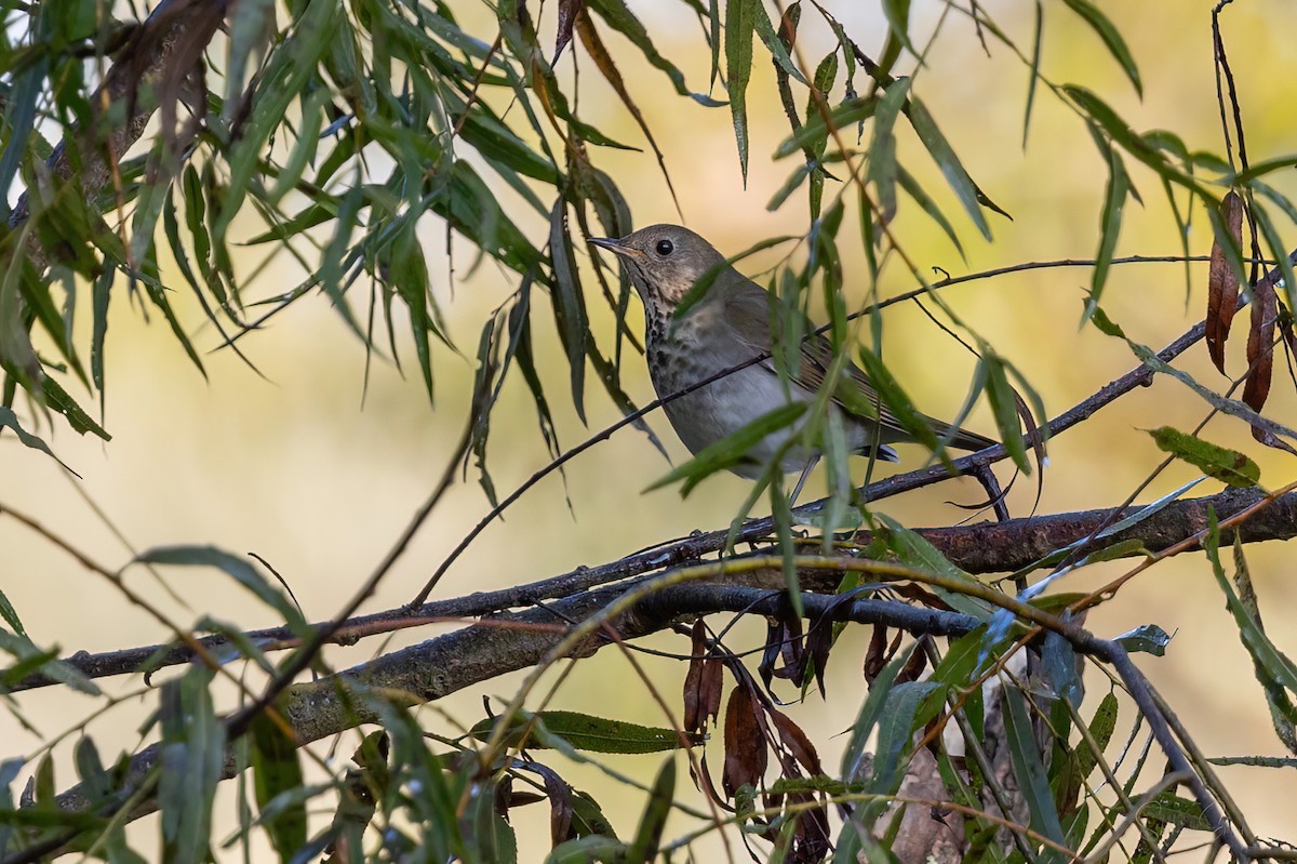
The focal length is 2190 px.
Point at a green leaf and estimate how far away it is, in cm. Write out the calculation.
Location: (582, 732)
Edge pixels: (469, 729), (677, 740)
Size in pixels = sqrt((677 - 469)^2 + (740 - 729)^2) = 208 px
True size ≈ 7.7 cm
Depth = focal length * true size / size in pixels = 2190 * 7.7 / 208 = 81.1 cm
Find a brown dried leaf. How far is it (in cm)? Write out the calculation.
Location: (1224, 283)
Edge pixels: (1215, 366), (1232, 193)
Size in pixels = sqrt((1232 - 1215)^2 + (366 - 193)^2) = 174 px
True size ≈ 6.5 cm
Depth = focal length * true size / size in pixels = 2190 * 6.5 / 174 = 81.8 cm
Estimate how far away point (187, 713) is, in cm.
65.7
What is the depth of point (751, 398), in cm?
121.5
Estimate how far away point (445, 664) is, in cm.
87.4
